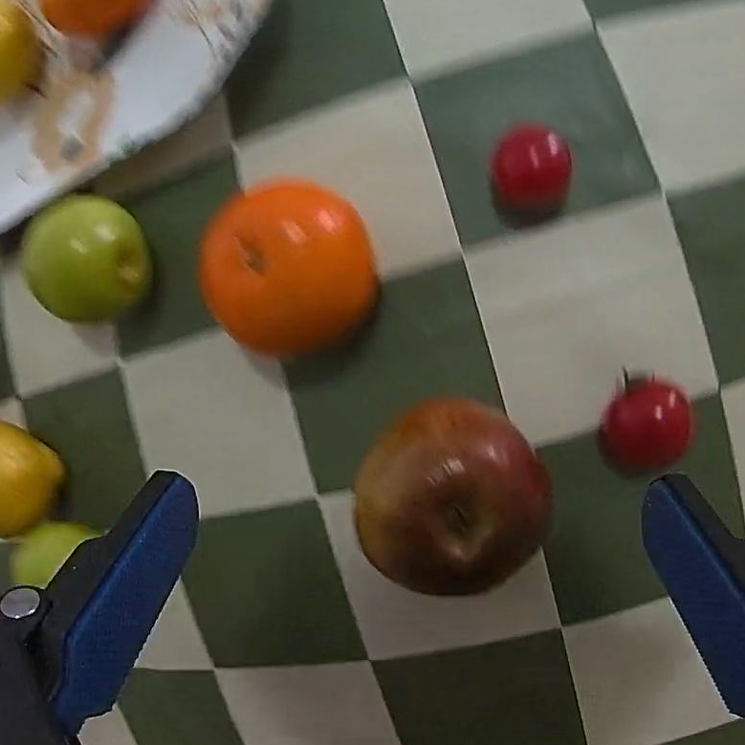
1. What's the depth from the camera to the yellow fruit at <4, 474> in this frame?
21.4 cm
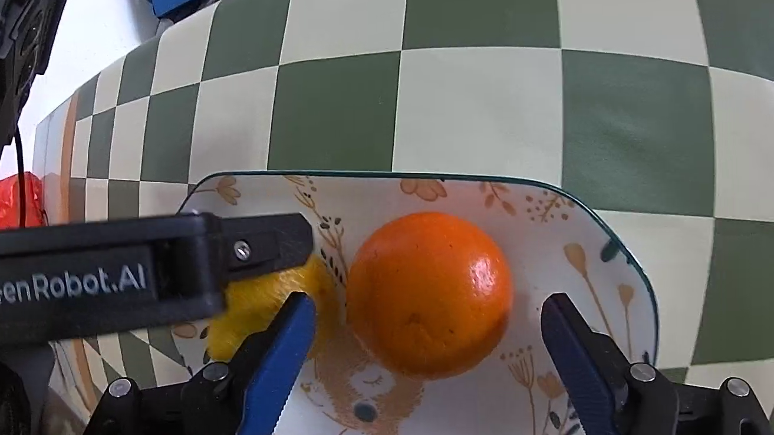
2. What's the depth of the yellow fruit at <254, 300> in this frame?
12.1 cm
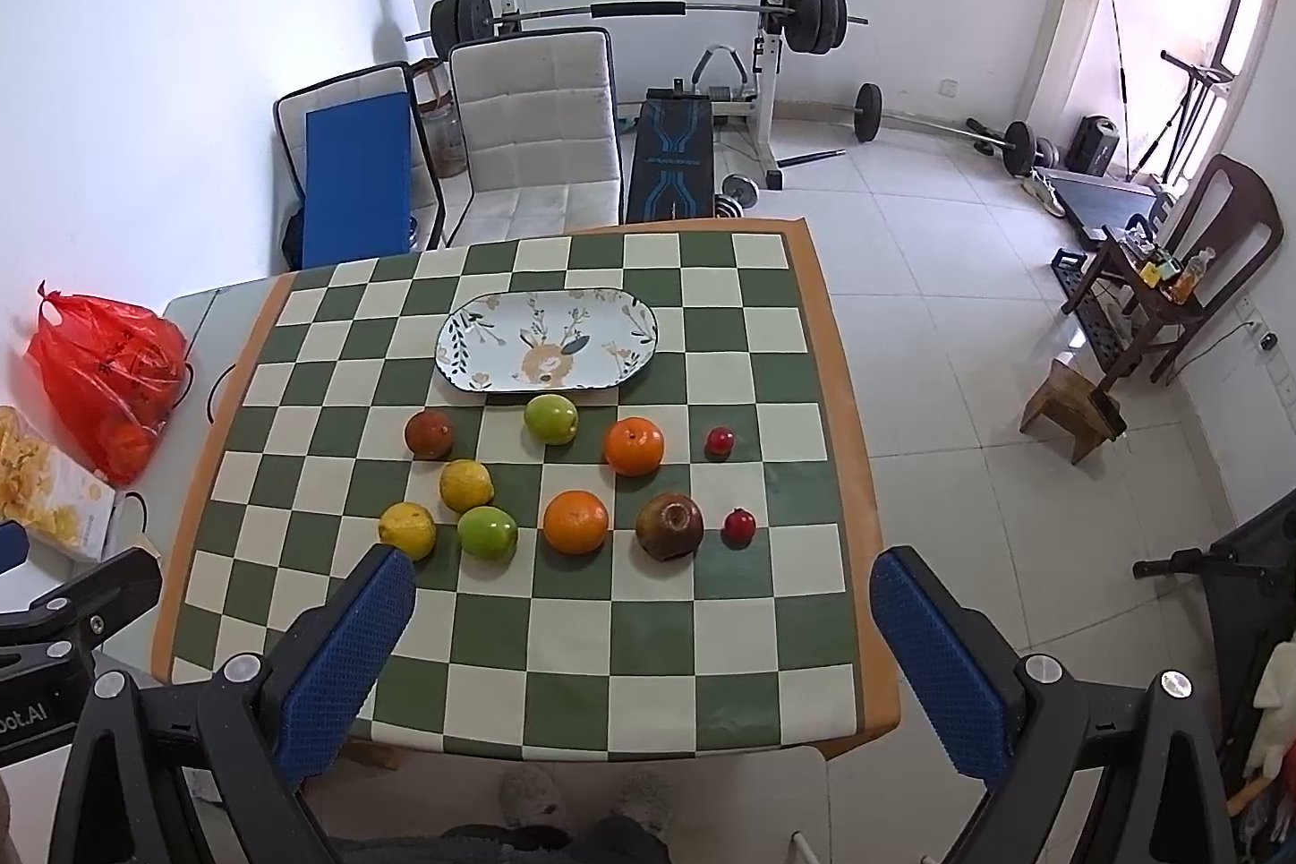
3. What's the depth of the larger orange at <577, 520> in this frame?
52.3 cm
